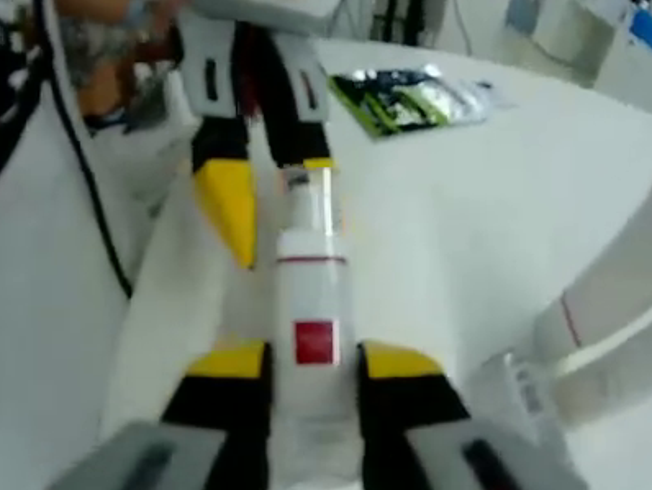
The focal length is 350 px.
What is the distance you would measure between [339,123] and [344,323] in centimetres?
22.7

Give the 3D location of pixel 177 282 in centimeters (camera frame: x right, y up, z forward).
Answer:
(-9.1, -2.6, 19.8)

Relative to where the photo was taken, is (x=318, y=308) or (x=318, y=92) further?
(x=318, y=92)

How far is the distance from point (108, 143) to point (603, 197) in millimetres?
691

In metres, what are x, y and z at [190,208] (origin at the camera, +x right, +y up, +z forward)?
(-0.097, 0.024, 0.232)

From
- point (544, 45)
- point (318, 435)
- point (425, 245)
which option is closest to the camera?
point (318, 435)

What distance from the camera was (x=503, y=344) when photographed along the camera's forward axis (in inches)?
7.46

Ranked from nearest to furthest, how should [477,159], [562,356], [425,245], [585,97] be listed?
[562,356] < [425,245] < [477,159] < [585,97]

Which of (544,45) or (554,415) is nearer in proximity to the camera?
(554,415)

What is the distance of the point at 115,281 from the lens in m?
0.174

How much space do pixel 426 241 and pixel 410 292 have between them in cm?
4.3

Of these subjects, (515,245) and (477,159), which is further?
(477,159)

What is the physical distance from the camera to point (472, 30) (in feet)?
5.100

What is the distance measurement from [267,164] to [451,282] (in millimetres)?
164

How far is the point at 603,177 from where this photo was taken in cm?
29.9

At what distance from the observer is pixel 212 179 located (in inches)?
5.47

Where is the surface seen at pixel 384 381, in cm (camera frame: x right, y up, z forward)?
(1.6, -3.7, 8.7)

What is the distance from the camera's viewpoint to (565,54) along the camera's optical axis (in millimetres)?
2292

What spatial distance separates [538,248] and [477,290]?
0.247ft

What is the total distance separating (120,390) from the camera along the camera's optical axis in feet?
0.506

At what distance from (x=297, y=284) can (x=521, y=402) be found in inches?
5.08

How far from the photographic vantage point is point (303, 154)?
0.170 m

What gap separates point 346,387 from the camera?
10.7cm
